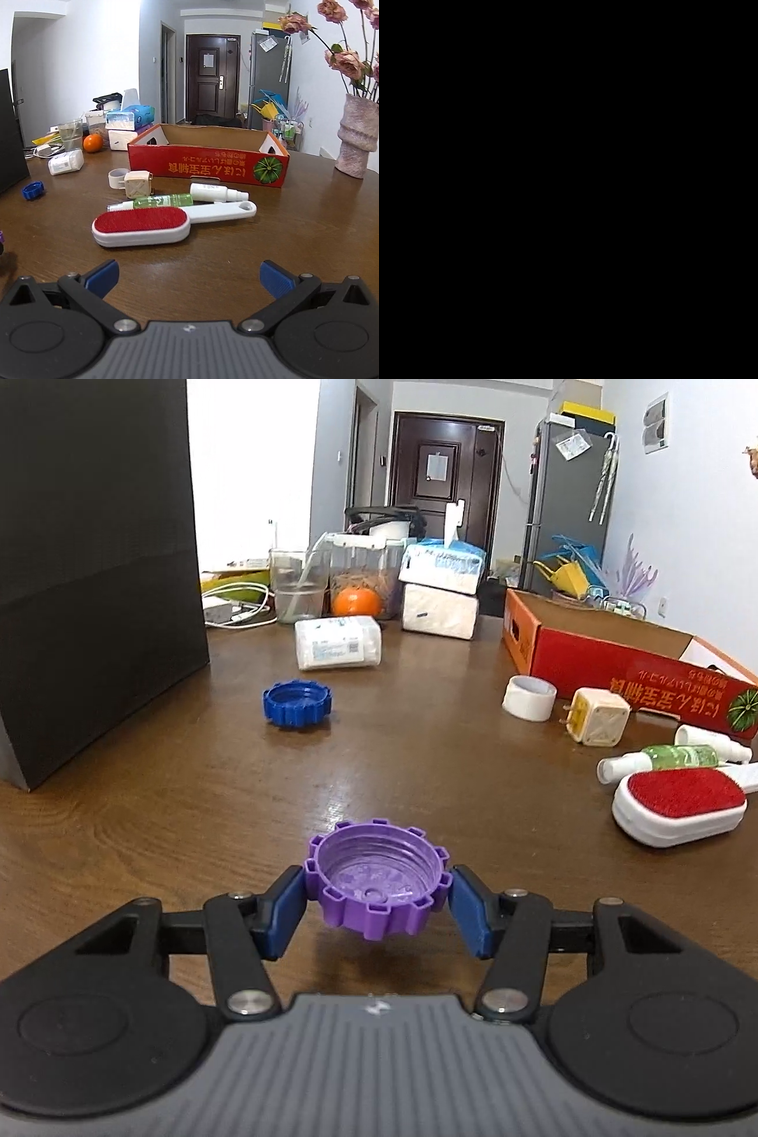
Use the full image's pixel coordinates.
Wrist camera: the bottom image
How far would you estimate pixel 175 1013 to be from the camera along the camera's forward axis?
0.052 meters

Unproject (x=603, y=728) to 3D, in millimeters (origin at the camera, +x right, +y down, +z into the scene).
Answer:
(186, -25, 330)

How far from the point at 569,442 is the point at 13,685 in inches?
130.11

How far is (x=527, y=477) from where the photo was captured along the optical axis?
3.725 meters

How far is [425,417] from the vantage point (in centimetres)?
361.0

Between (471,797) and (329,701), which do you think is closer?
(471,797)

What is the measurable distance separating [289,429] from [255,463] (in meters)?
0.319

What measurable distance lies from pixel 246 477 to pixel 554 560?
2.145 meters

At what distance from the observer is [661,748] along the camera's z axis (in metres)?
0.284

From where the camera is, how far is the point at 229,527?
2592mm

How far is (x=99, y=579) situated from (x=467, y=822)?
12.56 inches

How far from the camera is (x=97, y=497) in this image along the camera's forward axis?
234mm

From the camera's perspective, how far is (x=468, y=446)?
3702 millimetres

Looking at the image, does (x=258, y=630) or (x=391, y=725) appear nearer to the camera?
(x=391, y=725)

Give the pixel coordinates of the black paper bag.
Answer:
(79, 571)

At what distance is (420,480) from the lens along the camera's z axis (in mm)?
4025

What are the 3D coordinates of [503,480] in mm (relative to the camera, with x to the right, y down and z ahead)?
(1315, -2961, 3822)

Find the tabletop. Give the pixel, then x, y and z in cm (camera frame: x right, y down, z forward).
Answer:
(324, 787), at (-3.4, 1.8, 26.8)

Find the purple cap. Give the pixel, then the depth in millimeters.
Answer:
(377, 885), 152 millimeters

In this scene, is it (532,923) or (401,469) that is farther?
(401,469)
